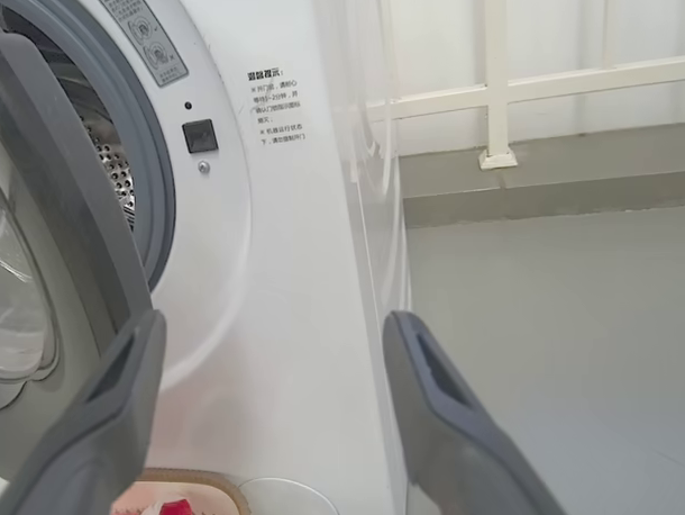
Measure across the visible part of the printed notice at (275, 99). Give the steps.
Actual size ≈ 4.5 cm
Opposite edges: (271, 67), (282, 144)
Size in the image = √((282 − 271)² + (144 − 67)²) = 78 px
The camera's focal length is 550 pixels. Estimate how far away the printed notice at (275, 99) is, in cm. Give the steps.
Depth = focal length × actual size / size in the image = 550 × 4.5 / 78 = 31.7 cm
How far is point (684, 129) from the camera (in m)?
0.971
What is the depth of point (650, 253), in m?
0.844
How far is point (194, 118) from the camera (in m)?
0.363
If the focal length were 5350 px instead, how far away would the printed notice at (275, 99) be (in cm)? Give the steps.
Depth = focal length × actual size / size in the image = 5350 × 4.5 / 78 = 308.7 cm
